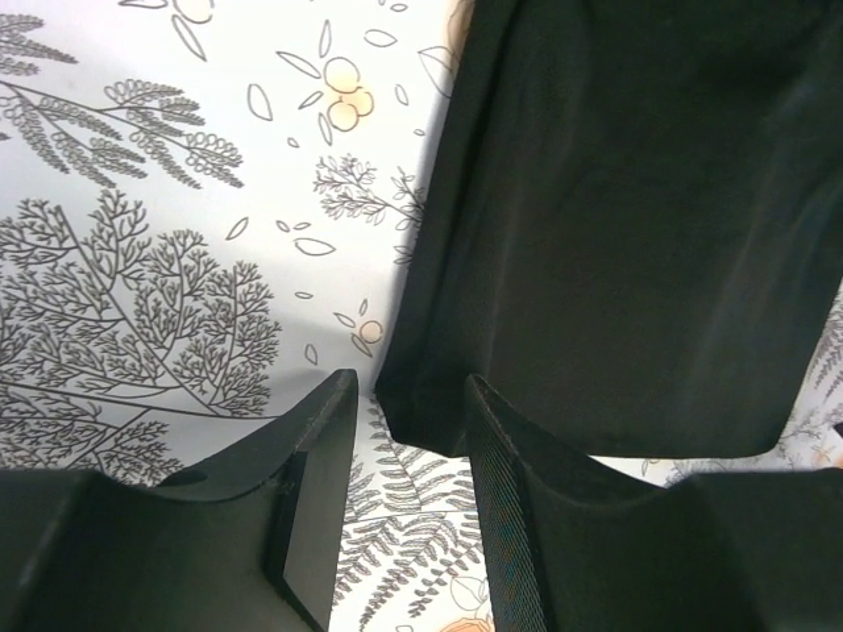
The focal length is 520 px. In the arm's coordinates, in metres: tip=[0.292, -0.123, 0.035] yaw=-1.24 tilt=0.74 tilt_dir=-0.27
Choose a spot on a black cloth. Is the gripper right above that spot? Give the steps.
Black cloth: at (627, 260)
Where the gripper would land: (386, 367)
Gap right in the image ≈ 0.089 m
Gap up in the image ≈ 0.030 m
Image right, in the arm's axes = (cos(yaw), sin(yaw)) = (cos(-1.24), sin(-1.24)) = (0.325, -0.946)
Image up, in the arm's axes = (-sin(yaw), cos(yaw)) = (0.946, 0.325)
Move = gap right * image right + gap up * image up = 0.089 * (0.325, -0.946) + 0.030 * (0.946, 0.325) = (0.057, -0.074) m
Goal = tip + move = (0.292, -0.123) + (0.057, -0.074) = (0.349, -0.197) m
Length of the move = sqrt(0.057^2 + (-0.074)^2) = 0.093 m
Lined up (within 0.02 m)? 0.093 >= 0.02, so no
